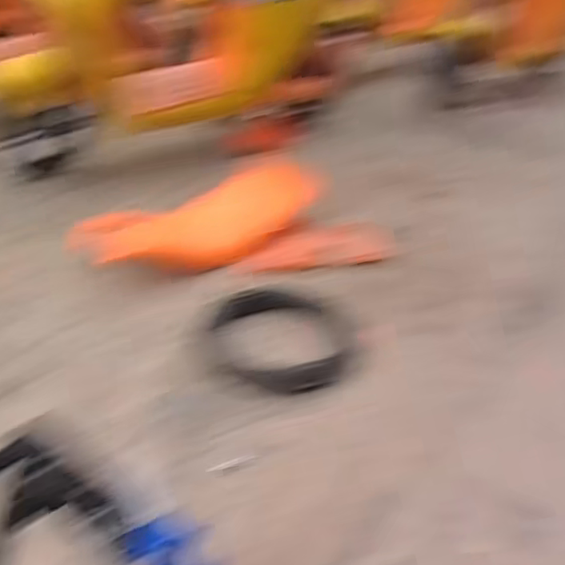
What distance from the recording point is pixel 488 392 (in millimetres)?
1237

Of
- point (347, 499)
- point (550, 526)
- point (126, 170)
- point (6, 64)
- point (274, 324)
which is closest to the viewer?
point (550, 526)

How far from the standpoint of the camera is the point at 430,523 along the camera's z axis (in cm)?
106.5

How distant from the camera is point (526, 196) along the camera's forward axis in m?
2.29

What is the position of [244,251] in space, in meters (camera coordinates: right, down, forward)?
(-0.110, -0.086, 1.843)

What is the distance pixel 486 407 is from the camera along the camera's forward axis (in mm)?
1199

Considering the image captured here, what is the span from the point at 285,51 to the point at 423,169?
0.70m

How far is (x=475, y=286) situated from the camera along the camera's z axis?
1.81 meters

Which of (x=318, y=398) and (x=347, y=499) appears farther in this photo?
(x=318, y=398)

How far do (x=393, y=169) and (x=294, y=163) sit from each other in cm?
39.6

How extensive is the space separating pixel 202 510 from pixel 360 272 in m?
0.94

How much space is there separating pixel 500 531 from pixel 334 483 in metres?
0.30

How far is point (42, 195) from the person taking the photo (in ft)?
7.29

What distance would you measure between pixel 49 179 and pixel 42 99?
26.2 centimetres

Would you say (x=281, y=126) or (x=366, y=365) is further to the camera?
(x=281, y=126)

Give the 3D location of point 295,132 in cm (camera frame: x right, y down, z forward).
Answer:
(5.3, -59.4, 258.6)

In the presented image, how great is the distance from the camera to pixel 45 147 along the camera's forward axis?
2191 millimetres

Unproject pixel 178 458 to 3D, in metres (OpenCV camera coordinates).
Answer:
(-0.198, 0.334, 1.171)

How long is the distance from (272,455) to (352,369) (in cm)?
24.4

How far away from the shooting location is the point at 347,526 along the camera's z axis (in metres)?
1.10

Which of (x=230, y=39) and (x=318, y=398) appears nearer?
(x=318, y=398)

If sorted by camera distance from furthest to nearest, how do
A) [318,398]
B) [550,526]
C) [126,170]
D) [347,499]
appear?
1. [126,170]
2. [318,398]
3. [347,499]
4. [550,526]

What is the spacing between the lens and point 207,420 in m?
1.24
